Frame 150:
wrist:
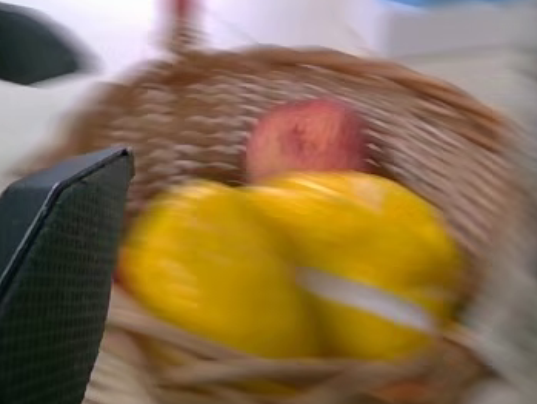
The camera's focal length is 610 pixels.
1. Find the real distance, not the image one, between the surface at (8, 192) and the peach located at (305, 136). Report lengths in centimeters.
19.2
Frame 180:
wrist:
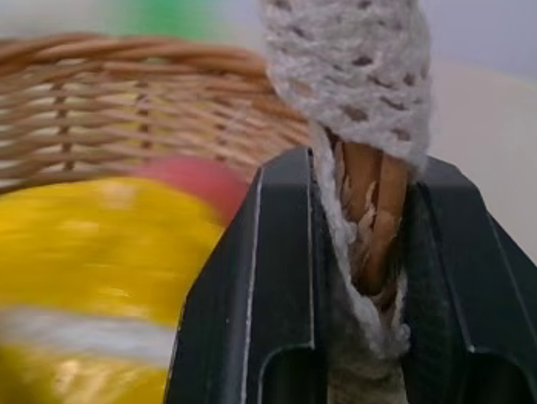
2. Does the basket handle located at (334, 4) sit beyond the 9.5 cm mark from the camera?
No.
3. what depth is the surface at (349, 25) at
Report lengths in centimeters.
6.5
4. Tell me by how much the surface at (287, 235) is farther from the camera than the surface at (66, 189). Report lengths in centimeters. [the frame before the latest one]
12.8
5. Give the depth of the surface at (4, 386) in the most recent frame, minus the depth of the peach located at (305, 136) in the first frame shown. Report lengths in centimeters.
-11.0
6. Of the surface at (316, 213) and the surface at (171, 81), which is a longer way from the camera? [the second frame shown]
surface at (171, 81)
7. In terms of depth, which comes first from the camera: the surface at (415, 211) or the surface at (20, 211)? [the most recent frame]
surface at (415, 211)
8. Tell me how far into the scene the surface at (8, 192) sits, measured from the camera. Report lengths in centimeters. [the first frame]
7.8
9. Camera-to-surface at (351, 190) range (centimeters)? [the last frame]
7.0
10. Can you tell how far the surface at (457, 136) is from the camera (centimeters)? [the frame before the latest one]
26.9
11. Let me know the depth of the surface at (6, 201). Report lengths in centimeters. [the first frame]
7.6
